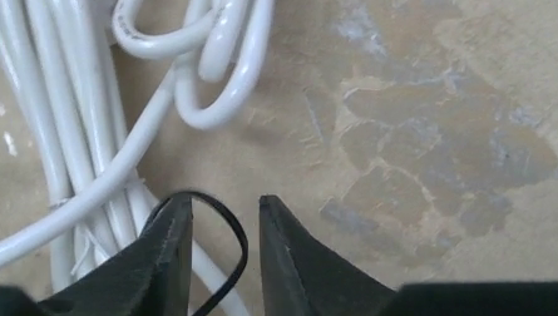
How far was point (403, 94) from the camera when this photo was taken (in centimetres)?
20.9

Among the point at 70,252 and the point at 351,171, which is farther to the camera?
the point at 351,171

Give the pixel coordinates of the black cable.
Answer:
(245, 248)

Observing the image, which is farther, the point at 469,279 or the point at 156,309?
the point at 469,279

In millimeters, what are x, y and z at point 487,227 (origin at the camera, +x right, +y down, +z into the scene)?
(76, 25, 210)

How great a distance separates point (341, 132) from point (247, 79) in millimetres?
62

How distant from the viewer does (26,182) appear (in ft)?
0.64

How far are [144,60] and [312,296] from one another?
0.14 meters

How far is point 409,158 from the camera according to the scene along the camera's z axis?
0.21 m

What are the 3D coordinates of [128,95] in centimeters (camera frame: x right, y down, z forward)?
(-5.7, -2.3, 19.9)

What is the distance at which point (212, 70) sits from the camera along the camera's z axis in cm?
15.5

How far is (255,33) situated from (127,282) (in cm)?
9.2

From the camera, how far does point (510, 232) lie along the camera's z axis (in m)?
0.21

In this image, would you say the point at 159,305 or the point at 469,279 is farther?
the point at 469,279

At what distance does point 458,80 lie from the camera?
0.21 metres

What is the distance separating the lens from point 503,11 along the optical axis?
8.46 inches

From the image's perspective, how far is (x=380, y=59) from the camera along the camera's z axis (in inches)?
8.24

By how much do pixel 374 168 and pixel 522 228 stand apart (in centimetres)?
5.9
